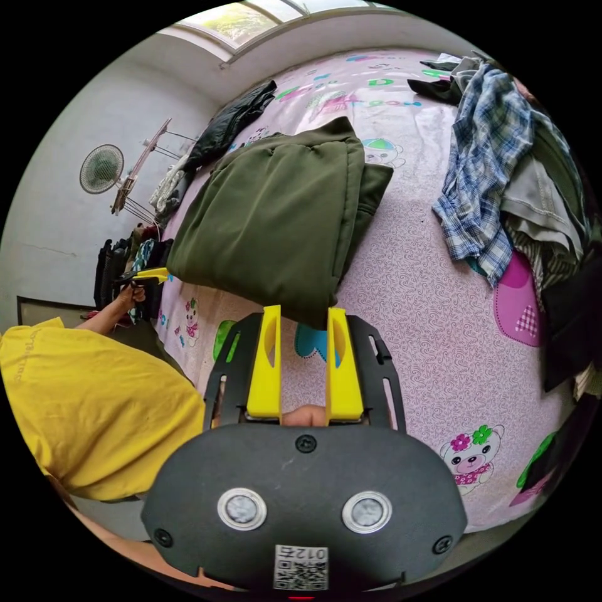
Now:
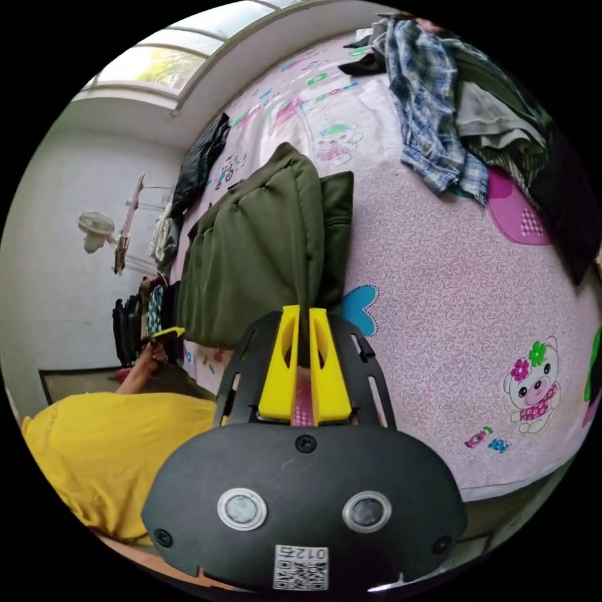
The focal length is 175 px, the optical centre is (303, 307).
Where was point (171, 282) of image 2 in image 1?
[164, 238]
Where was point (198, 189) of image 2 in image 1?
[218, 151]
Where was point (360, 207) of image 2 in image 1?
[372, 240]
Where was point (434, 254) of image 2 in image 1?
[424, 318]
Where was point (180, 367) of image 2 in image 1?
[153, 327]
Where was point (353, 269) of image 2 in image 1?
[342, 301]
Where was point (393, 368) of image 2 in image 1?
hidden
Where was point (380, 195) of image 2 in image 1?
[396, 237]
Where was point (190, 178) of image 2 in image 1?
[214, 137]
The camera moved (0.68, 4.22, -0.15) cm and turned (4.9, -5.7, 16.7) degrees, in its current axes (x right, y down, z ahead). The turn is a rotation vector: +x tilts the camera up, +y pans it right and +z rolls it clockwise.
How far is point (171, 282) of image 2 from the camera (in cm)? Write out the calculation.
Match in image 1: (164, 238)
Lens distortion: too large to triangulate
Depth ≈ 77.1 cm
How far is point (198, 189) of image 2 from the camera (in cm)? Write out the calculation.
Match in image 1: (218, 151)
Lens distortion: too large to triangulate
Depth ≈ 55.2 cm
